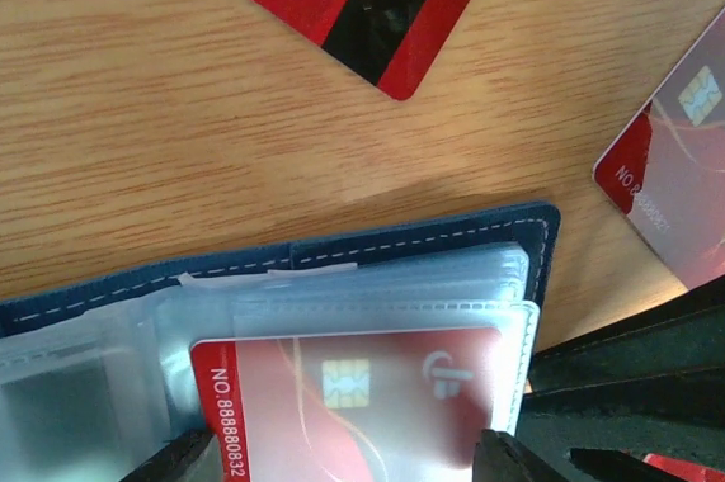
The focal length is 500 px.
If the red VIP card @ (676, 170) were moved to the right, would it end up farther from the gripper? (Y/N)

Y.

left or right: which way does the red credit card @ (349, 434) go to reach the red VIP card @ (676, 170)?

Right.

If the red VIP card @ (676, 170) were slid to the red credit card @ (349, 434), which way would it move in the image, down or up?

Down.

